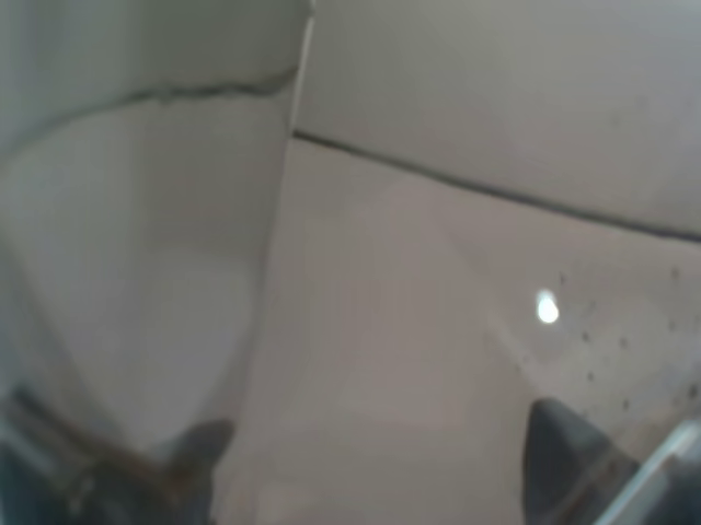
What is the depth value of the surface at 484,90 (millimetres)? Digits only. 268
